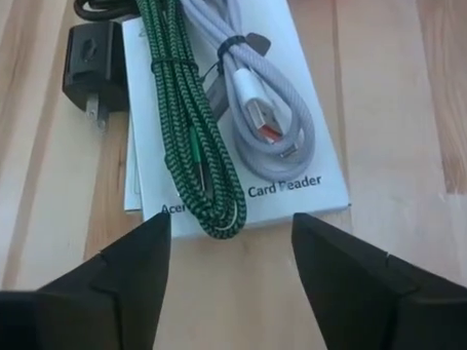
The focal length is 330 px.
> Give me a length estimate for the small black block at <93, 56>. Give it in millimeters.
52 mm
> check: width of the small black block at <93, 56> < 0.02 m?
no
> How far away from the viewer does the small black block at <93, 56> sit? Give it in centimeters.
17 cm
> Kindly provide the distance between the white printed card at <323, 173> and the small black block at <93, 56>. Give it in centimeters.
13 cm
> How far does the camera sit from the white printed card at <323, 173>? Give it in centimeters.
14 cm
